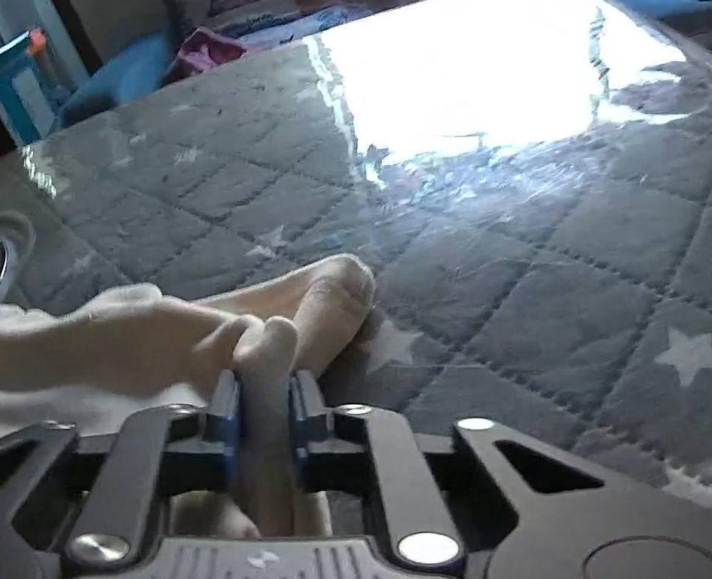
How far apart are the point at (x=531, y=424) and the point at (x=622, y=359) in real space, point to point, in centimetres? The distance of the point at (x=531, y=424) from the point at (x=622, y=359) is about 3.5 centimetres.
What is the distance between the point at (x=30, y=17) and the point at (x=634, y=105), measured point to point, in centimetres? The direct distance between the point at (x=30, y=17) and the point at (x=634, y=105) works out to 435.7 centimetres.
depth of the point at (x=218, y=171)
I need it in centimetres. Measured from the camera, the point at (x=218, y=171) is 33.1 centimetres away.
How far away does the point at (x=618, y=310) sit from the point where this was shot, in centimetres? From where the picture was taken, the point at (x=618, y=310) is about 16.6 centimetres away.
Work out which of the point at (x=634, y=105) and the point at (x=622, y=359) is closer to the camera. Measured from the camera, the closer of the point at (x=634, y=105) and the point at (x=622, y=359) is the point at (x=622, y=359).
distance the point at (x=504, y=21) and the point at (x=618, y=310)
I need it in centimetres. A string stretched from the point at (x=504, y=21) to the point at (x=618, y=310) would measure 31.1 centimetres.
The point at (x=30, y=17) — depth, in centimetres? From the viewpoint of this photo, the point at (x=30, y=17) is 326.0 centimetres away.
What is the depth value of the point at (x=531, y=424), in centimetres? In this image, the depth of the point at (x=531, y=424) is roughly 14.8 centimetres.
